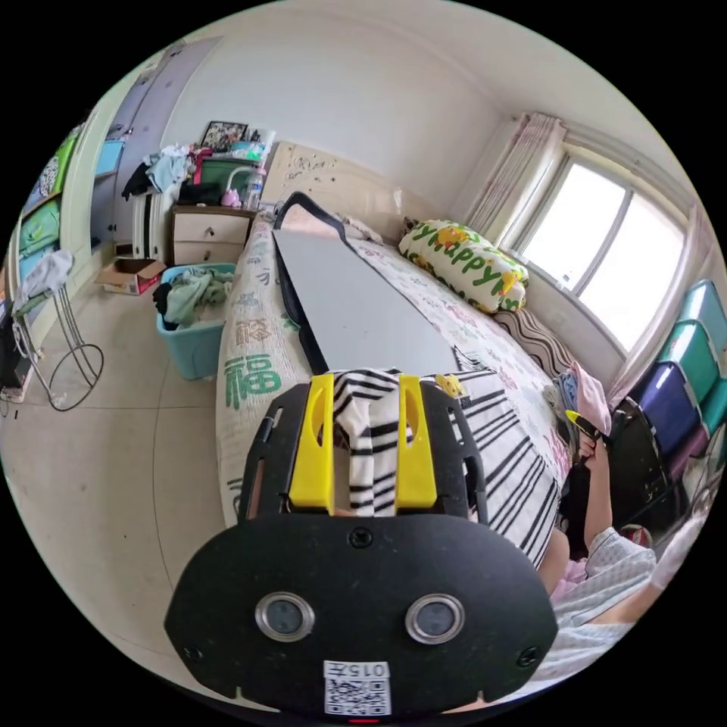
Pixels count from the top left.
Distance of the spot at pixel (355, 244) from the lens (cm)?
131 centimeters
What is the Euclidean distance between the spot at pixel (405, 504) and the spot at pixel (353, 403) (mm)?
176 millimeters
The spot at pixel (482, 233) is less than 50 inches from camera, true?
no
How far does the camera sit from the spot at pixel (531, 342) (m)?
1.23 meters
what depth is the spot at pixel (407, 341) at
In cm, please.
55 centimeters
